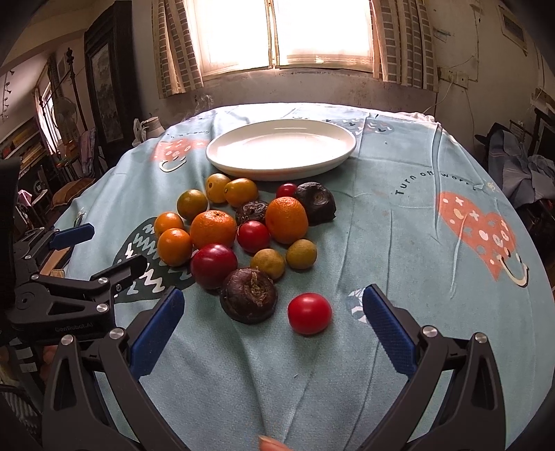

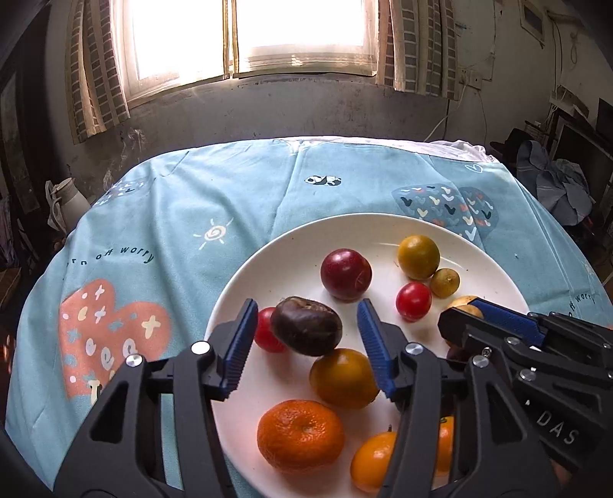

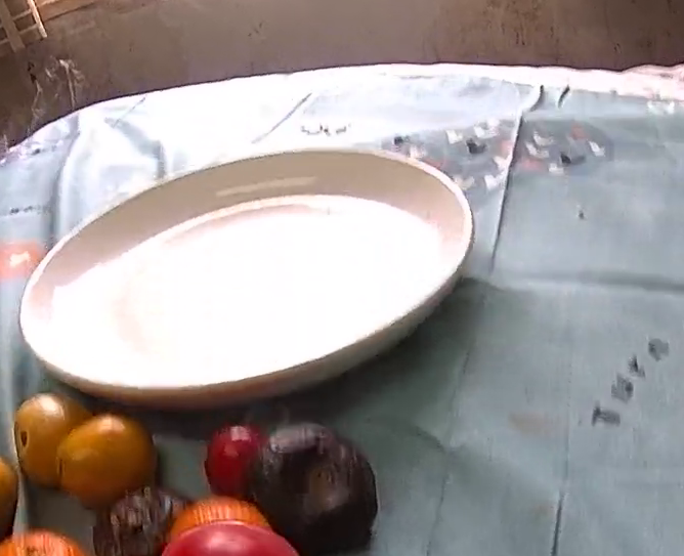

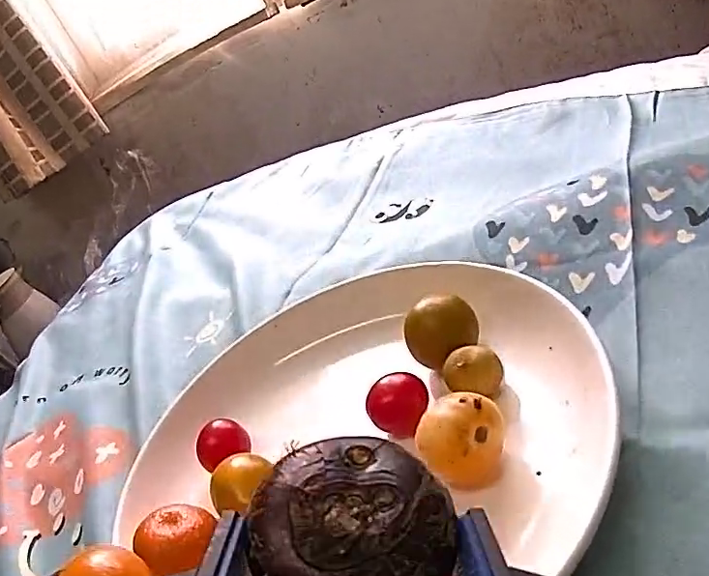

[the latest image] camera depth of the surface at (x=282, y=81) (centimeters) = 109
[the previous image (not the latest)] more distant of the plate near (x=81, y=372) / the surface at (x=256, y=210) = surface at (x=256, y=210)
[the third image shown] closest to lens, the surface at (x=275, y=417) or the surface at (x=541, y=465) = surface at (x=541, y=465)
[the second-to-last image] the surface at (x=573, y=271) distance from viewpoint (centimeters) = 32
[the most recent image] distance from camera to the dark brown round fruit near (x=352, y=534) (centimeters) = 10
